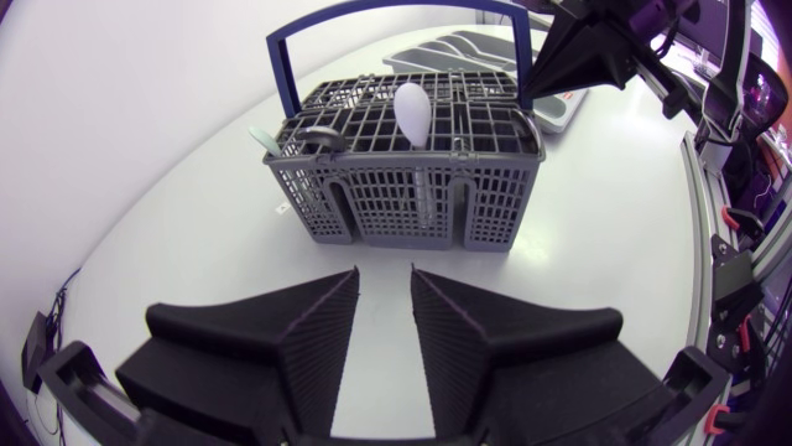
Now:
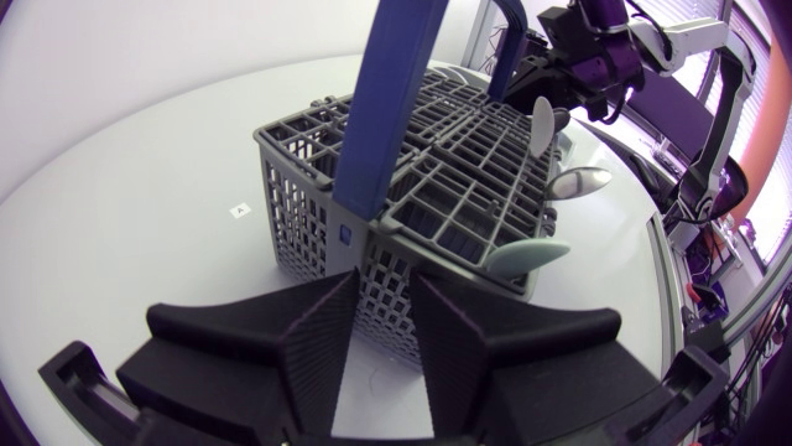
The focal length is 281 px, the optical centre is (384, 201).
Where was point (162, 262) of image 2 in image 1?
[234, 255]
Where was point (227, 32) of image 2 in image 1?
[247, 64]
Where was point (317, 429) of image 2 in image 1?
on the gripper
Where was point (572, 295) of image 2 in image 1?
[576, 231]
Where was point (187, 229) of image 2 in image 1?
[249, 229]
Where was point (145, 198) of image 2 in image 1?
[215, 215]
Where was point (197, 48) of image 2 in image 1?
[227, 86]
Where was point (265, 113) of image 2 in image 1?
hidden
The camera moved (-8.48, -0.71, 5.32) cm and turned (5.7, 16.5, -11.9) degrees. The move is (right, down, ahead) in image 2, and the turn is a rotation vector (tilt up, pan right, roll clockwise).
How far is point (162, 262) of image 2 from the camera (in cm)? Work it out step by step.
Match in image 1: (234, 255)
Lens distortion: too large to triangulate
Depth ≈ 18.1 cm
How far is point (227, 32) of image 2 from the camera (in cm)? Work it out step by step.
Match in image 1: (247, 64)
Lens distortion: too large to triangulate
Depth ≈ 43.0 cm
